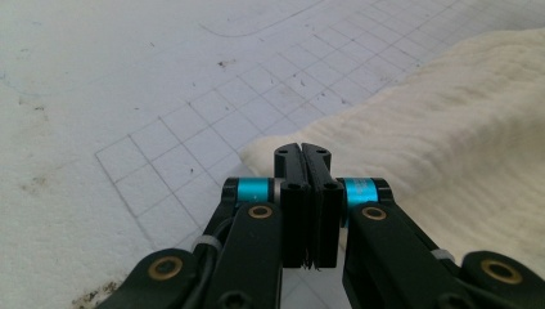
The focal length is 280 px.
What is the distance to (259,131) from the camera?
6.47 inches

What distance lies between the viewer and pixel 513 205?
119 millimetres

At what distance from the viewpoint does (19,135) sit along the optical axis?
6.04 inches

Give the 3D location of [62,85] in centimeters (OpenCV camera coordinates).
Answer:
(-13.5, -4.4, 17.8)

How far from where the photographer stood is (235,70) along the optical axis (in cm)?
19.7

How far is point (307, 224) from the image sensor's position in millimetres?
83

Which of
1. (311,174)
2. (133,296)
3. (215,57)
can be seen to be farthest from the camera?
(215,57)

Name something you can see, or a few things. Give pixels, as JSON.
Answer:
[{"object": "cream cloth", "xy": [444, 135]}]

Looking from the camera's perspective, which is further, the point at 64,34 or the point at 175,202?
the point at 64,34

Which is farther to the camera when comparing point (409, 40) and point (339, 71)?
point (409, 40)

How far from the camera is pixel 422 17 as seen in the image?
26.3 centimetres

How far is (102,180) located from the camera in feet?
0.458

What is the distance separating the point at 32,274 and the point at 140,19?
0.199 metres

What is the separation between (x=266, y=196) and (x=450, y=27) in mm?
271

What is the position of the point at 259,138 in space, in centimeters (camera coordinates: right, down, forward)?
(-0.7, -0.9, 16.0)

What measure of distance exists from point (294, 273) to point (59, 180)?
124mm

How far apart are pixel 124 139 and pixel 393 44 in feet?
0.707

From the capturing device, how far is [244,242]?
0.200 feet
